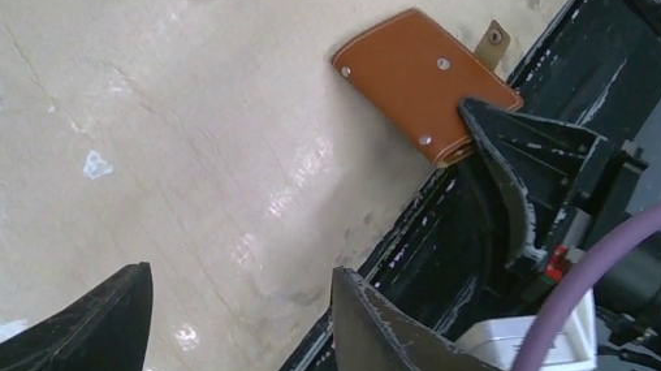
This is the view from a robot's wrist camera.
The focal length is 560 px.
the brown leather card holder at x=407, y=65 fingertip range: 25.9 cm
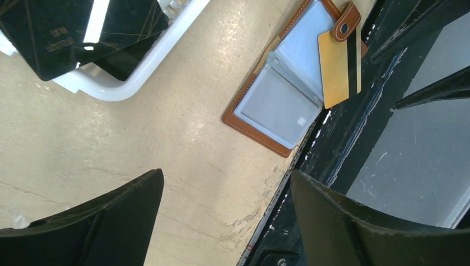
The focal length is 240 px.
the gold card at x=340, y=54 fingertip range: 19.1 cm
